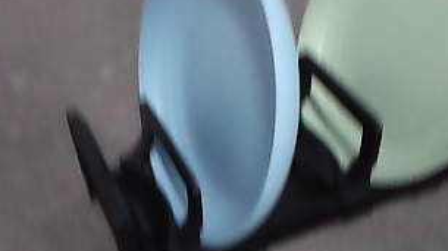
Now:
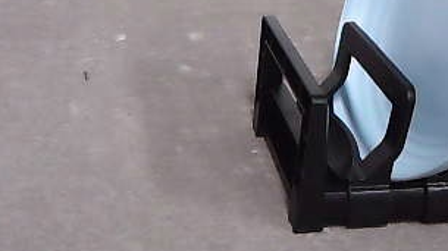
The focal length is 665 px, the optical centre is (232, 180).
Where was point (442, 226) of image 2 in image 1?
out of view
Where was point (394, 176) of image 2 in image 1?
[204, 245]
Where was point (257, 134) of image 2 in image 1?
[92, 197]
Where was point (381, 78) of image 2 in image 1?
[175, 158]
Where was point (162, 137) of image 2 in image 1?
[7, 225]
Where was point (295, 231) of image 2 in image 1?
out of view
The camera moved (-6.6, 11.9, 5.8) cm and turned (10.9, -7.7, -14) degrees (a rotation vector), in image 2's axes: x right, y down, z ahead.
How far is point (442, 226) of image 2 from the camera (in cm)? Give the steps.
In image 1: out of view, so can't triangulate
Depth by eye ≈ 35.9 cm
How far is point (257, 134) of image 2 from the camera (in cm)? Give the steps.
In image 1: (92, 197)
Lens distortion: small
Corrected for the turn = (92, 197) rotated by (-10.9, 7.7, 14) degrees = (166, 299)
Disparity in y = 299 − 134 = 165 px
Pixels from centre = 299 − 180 = 119 px
Depth = (focal length × move down − pixels from centre × move ahead) ÷ disparity = (665 × 11.9 − 119 × 5.8) ÷ 165 = (7913.5 − 690.2) ÷ 165 = 7223.3 ÷ 165 = 43.8 cm
